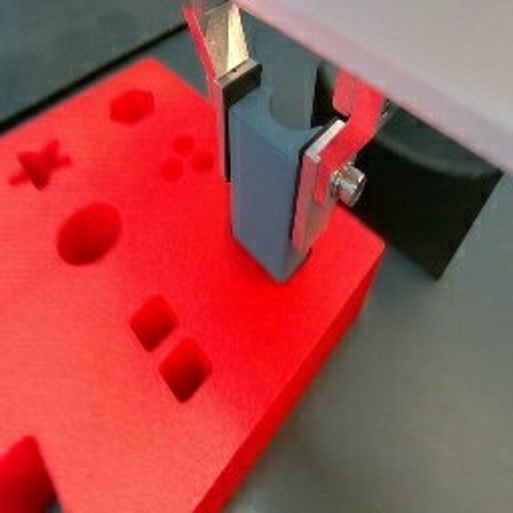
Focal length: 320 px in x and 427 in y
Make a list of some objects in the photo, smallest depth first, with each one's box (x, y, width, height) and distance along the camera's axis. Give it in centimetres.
- red shape sorting board: [0, 60, 383, 453], 13.7 cm
- black plastic part: [355, 110, 146, 167], 19.0 cm

